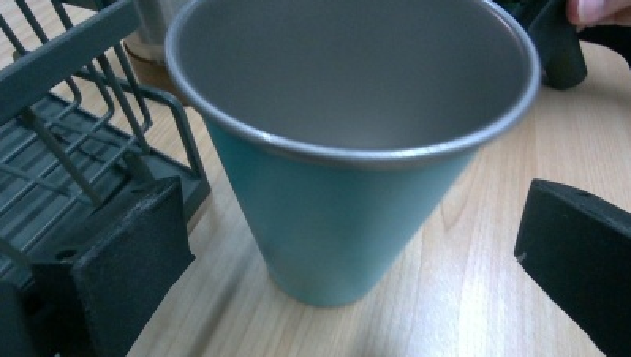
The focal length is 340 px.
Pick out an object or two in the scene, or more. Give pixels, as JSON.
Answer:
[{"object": "cup", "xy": [348, 147]}]

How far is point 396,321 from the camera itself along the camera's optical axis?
0.488 ft

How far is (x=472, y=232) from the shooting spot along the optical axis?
0.580 ft

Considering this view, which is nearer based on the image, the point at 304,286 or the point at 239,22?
the point at 239,22

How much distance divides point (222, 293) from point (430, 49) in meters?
0.130

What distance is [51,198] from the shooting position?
14.8cm

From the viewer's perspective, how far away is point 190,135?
6.17 inches

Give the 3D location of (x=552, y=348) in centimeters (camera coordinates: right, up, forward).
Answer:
(10.1, -7.2, 14.3)

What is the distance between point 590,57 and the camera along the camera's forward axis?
284 mm

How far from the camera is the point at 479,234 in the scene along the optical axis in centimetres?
17.7

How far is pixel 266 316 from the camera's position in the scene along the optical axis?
149mm

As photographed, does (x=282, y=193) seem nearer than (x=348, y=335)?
Yes

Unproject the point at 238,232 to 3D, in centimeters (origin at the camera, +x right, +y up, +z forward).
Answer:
(-3.9, -2.8, 17.4)

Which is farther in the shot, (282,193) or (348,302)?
(348,302)

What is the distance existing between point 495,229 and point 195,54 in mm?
165

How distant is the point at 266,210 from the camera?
8.6 centimetres

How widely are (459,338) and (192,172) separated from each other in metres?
0.147

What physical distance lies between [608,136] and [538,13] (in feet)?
0.370
